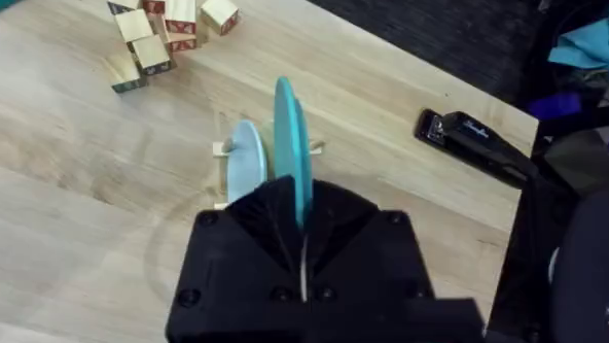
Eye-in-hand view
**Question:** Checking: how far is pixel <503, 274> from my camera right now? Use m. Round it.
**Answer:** 1.55 meters

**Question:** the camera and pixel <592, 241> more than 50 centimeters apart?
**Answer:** yes

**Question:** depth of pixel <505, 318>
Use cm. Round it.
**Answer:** 156 centimeters

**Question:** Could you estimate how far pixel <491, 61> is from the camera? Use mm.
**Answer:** 1750 millimeters

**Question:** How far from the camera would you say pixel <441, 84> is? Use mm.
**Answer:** 522 millimeters

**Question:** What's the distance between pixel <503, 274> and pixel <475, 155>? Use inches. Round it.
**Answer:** 50 inches

